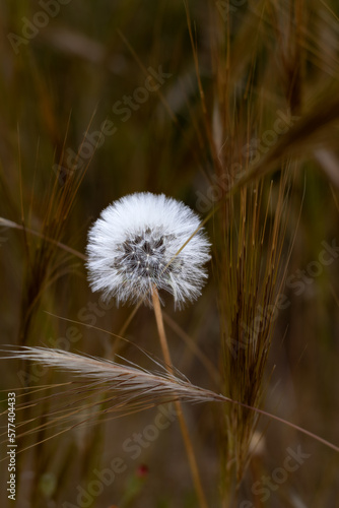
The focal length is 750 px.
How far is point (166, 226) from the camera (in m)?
0.240
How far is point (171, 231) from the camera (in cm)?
24.0
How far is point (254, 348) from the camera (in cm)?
22.1
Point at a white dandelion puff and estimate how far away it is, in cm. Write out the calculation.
Pixel: (147, 250)
Endpoints: (87, 248), (208, 252)
Size in pixels = √((208 - 87)² + (252 - 248)²) = 121 px
True size ≈ 3.9 cm
Distance from the camera = focal length × true size / size in pixels = 750 × 3.9 / 121 = 24.2 cm
